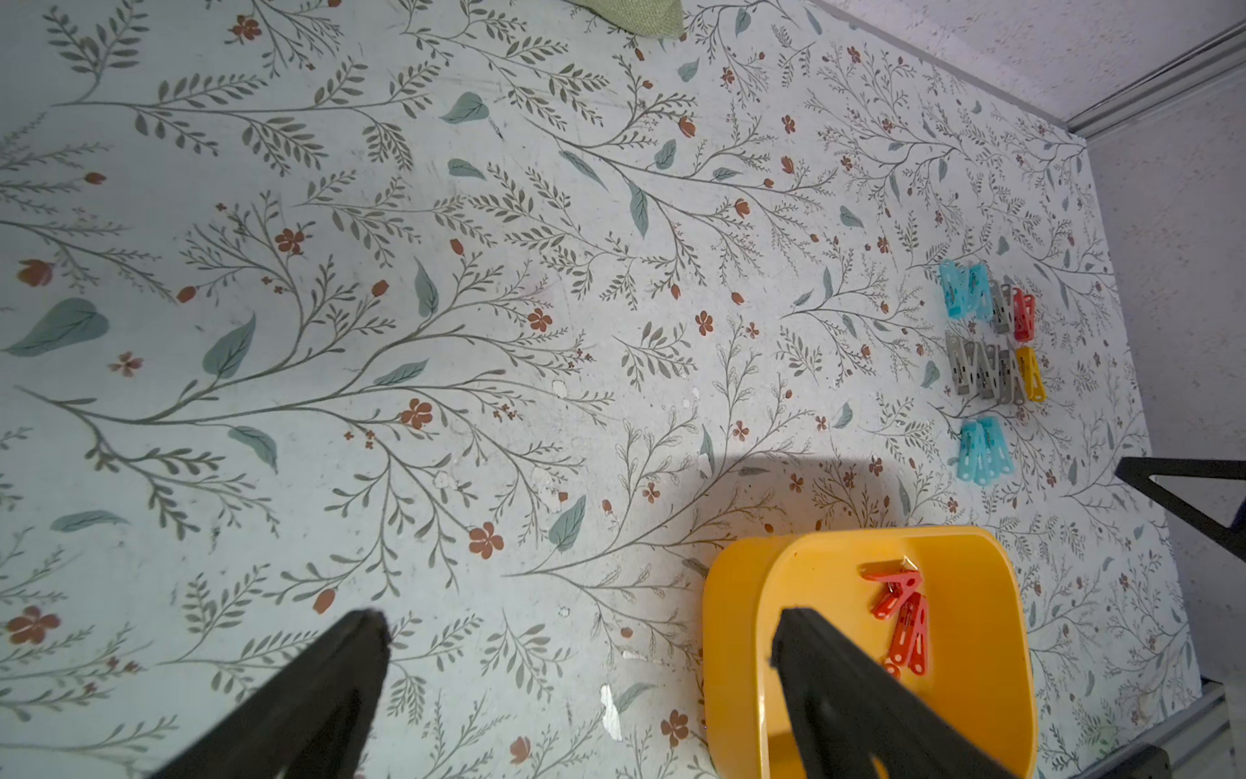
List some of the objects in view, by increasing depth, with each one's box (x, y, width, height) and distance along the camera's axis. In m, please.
yellow plastic container: [703, 526, 335, 253], 0.340 m
red clothespin: [887, 592, 38, 77], 0.348 m
red clothespin: [864, 569, 59, 51], 0.351 m
red clothespin: [908, 594, 21, 82], 0.357 m
light blue clothespin: [957, 420, 32, 66], 0.424 m
gray clothespin: [946, 332, 30, 63], 0.442 m
light blue clothespin: [979, 417, 36, 61], 0.446 m
gray clothespin: [974, 343, 25, 56], 0.457 m
light blue clothespin: [939, 260, 33, 59], 0.458 m
gray clothespin: [998, 349, 28, 56], 0.467 m
light blue clothespin: [966, 264, 28, 59], 0.478 m
gray clothespin: [990, 280, 24, 54], 0.487 m
yellow clothespin: [1016, 347, 30, 55], 0.495 m
red clothespin: [1013, 288, 23, 54], 0.509 m

